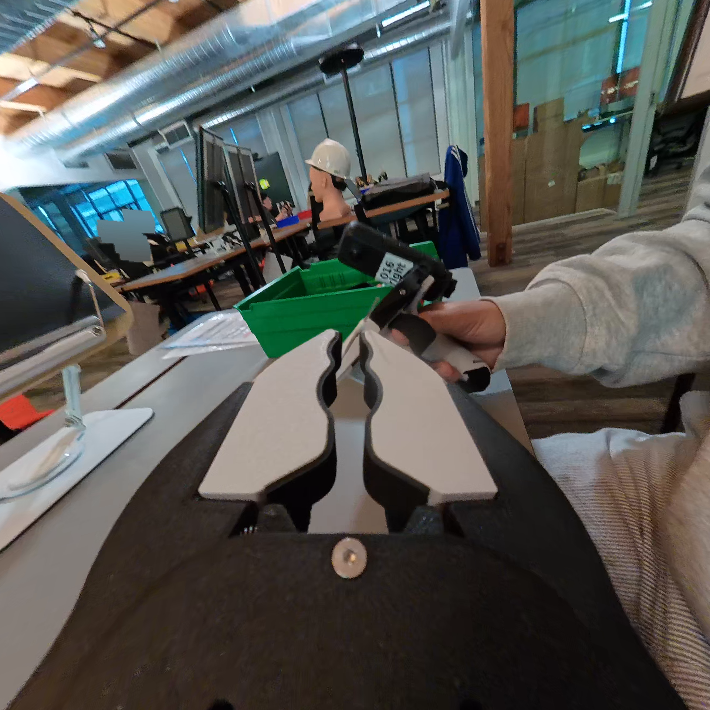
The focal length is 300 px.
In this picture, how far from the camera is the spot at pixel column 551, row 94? The camera is 4.2 m from the spot at pixel column 551, row 94.
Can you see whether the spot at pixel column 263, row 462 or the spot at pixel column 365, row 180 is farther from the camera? The farther one is the spot at pixel column 365, row 180.
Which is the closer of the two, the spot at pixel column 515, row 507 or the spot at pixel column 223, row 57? It's the spot at pixel column 515, row 507.
